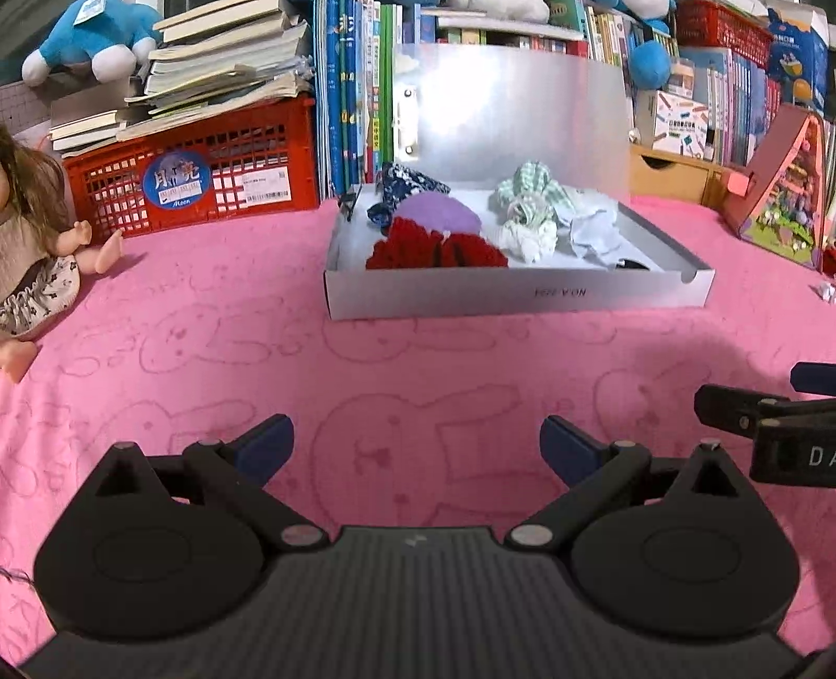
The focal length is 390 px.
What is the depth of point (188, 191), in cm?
41.7
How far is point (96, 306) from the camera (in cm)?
27.0
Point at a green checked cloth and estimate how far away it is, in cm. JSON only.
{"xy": [528, 191], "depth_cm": 35.3}
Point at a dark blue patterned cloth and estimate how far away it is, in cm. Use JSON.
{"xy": [405, 183], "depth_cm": 36.6}
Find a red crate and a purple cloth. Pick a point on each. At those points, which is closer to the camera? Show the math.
Red crate: at (194, 173), depth ≈ 40.6 cm
Purple cloth: at (444, 212), depth ≈ 32.0 cm
Compare the depths: 32.0 < 40.6
Closer: purple cloth
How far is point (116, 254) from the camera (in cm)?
29.9
